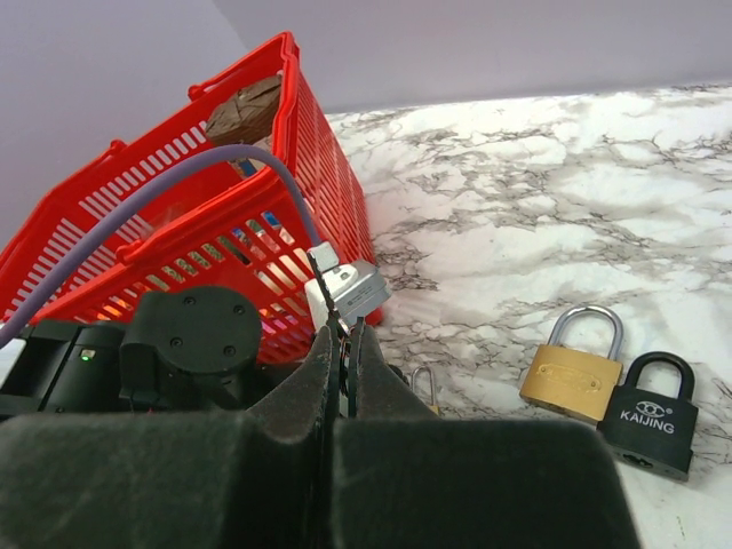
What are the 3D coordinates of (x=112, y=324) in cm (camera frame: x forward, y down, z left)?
(30.4, 3.2, 17.5)

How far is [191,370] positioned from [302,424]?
6.72 inches

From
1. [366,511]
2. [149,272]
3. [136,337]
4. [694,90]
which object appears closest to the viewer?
[366,511]

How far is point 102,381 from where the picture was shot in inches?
10.69

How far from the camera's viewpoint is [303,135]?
1.406 ft

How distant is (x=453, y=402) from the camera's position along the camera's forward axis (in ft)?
1.349

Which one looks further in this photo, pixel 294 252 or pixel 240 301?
pixel 294 252

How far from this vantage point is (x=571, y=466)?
0.104ft

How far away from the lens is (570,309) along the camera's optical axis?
0.404 meters

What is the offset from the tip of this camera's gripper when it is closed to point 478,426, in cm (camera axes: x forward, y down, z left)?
(-11.5, -0.8, -1.4)

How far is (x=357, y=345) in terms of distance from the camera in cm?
12.2

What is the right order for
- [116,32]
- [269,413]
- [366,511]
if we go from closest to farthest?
[366,511] → [269,413] → [116,32]

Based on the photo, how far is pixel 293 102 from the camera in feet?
1.309

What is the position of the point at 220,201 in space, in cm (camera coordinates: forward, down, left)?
(32.8, -5.5, 10.9)

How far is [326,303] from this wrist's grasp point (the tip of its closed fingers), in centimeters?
14.6

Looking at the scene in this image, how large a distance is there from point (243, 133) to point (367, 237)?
0.621ft

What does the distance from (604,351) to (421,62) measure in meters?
0.525

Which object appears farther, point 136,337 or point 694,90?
point 694,90

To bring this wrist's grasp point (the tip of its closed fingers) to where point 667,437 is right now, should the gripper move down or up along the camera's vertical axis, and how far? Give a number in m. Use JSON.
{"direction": "down", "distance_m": 0.086}

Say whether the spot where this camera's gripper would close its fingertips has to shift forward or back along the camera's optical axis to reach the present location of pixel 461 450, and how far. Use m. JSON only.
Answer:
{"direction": "back", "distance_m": 0.117}

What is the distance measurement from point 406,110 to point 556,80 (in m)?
0.260

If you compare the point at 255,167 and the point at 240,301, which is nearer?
the point at 240,301

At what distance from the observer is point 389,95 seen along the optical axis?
2.608ft

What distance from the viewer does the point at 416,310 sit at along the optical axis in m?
0.497

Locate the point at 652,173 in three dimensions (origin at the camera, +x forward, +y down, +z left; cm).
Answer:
(45.3, -10.6, -28.9)

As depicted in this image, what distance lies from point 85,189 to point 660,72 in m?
0.767

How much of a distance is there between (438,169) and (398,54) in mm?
222
